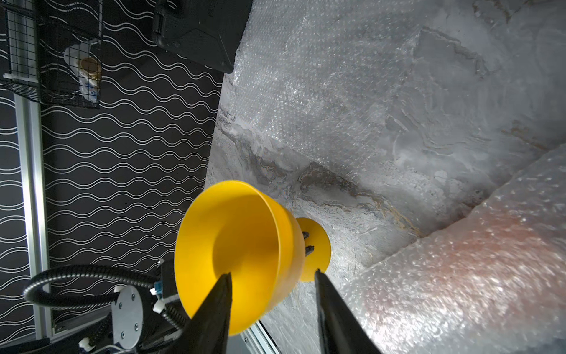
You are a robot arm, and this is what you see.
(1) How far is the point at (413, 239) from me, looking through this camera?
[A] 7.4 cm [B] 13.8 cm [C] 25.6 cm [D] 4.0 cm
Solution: [C]
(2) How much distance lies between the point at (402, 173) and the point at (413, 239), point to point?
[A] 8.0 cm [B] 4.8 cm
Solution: [A]
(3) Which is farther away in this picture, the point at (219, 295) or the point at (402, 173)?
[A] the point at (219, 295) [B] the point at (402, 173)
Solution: [B]
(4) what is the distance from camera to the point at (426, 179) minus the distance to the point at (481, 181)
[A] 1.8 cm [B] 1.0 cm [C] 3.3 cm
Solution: [C]
